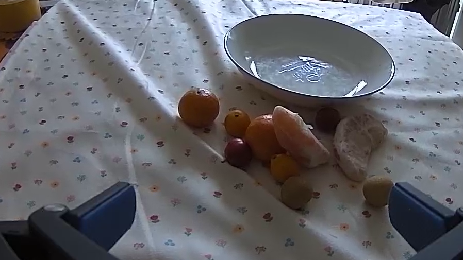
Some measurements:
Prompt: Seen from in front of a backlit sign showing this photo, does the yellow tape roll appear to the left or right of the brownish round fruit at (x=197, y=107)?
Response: Left

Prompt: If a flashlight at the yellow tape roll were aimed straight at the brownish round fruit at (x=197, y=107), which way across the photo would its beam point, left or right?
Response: Right

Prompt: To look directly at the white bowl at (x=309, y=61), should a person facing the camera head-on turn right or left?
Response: Left

